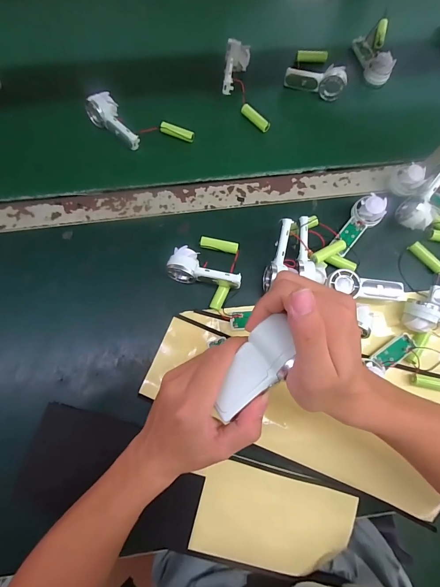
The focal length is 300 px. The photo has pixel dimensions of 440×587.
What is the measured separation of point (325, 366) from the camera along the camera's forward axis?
198mm

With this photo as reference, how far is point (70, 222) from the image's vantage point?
1.352ft

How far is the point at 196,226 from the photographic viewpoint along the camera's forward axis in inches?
16.52

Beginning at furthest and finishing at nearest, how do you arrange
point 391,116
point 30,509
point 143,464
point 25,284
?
point 391,116
point 25,284
point 30,509
point 143,464

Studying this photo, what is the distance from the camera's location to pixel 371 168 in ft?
1.464

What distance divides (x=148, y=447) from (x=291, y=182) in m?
0.381

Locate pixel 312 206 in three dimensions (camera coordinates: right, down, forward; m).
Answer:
(0.130, -0.122, 0.424)

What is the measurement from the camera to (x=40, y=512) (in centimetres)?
32.2

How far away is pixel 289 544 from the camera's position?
0.347m

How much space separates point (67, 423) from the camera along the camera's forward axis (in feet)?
1.141

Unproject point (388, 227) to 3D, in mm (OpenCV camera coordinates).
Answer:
(231, -90, 415)

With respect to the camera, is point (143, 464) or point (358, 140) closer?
point (143, 464)

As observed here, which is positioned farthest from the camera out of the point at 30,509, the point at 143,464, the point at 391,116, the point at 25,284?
the point at 391,116

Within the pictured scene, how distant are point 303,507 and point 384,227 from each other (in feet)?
1.213

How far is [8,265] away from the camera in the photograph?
1.317ft

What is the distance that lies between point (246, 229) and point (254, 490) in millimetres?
331

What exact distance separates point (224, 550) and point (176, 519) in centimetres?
6.2

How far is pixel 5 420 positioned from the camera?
35.8 centimetres

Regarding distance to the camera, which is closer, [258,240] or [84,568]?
[84,568]

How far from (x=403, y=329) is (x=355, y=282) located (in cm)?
9.4

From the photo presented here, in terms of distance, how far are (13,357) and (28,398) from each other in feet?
0.177

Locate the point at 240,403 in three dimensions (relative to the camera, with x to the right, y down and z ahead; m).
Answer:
(0.016, 0.087, 0.239)

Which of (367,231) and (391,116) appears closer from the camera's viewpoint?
(367,231)
